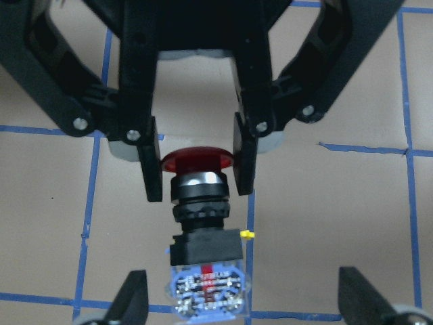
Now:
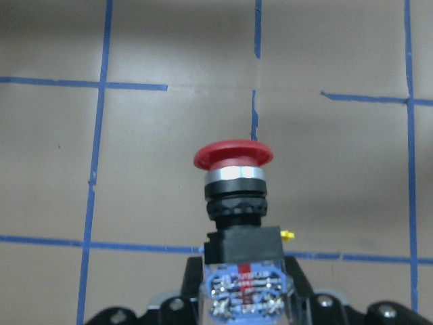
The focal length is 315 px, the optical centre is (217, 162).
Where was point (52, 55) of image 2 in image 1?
hidden
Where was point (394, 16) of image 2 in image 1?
[390, 66]
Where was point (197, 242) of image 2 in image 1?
hidden
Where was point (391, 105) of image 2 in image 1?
[390, 156]
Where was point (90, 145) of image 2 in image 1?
[83, 197]
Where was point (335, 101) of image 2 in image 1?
[333, 151]
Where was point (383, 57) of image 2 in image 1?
[381, 107]
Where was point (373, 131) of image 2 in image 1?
[373, 182]
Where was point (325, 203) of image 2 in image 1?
[325, 257]
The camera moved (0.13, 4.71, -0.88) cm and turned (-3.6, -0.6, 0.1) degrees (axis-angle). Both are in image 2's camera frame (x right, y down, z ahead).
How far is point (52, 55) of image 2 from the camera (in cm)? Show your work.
Match in image 1: hidden, so can't triangulate
Depth by eye ≈ 49.6 cm
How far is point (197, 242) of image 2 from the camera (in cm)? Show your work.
Match in image 1: hidden, so can't triangulate
Depth by eye ≈ 46.0 cm
